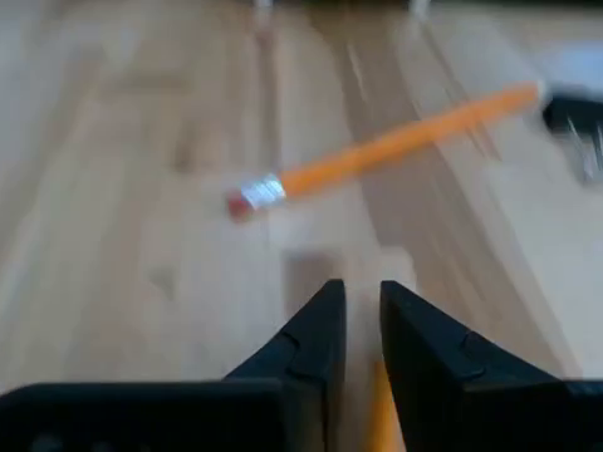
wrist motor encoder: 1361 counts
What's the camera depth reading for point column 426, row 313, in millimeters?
82
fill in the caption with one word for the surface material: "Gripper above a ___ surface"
Wooden
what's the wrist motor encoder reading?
1361 counts
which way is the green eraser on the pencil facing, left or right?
It faces left, but the eraser is reddish, not green.
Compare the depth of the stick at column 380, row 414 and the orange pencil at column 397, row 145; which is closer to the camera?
stick
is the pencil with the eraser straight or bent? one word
Straight
